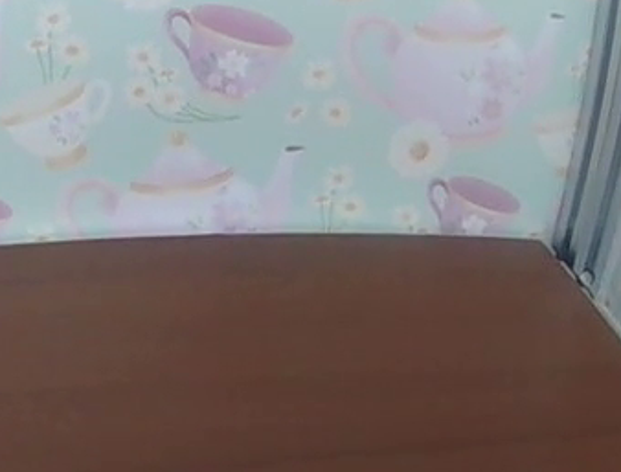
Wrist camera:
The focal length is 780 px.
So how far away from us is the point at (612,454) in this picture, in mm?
The camera is 303 millimetres from the point at (612,454).
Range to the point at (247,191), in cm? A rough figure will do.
Close to 46 centimetres.
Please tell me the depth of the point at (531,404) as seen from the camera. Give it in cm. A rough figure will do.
Close to 32 centimetres.
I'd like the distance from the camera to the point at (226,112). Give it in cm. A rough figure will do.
The depth is 44 centimetres.
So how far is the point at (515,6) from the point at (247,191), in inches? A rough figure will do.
~8 inches
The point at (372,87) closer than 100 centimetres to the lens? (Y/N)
Y
